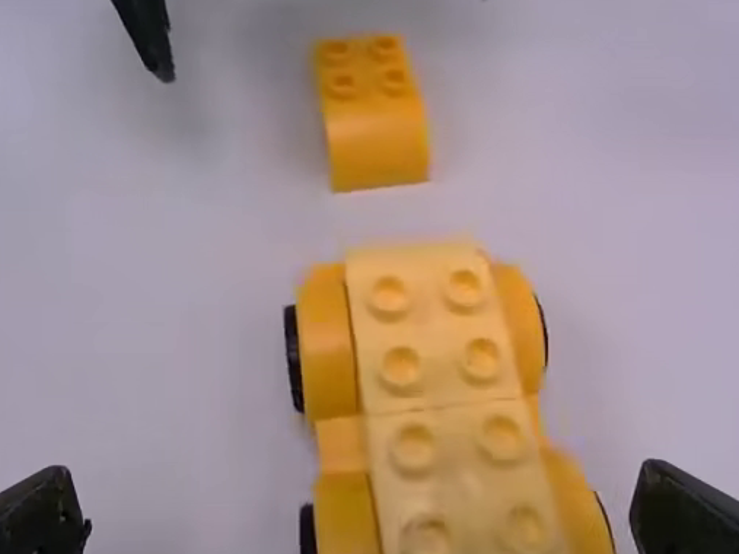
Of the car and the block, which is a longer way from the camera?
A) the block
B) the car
A
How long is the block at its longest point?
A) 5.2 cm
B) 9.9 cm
A
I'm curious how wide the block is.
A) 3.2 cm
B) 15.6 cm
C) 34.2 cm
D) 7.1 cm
A
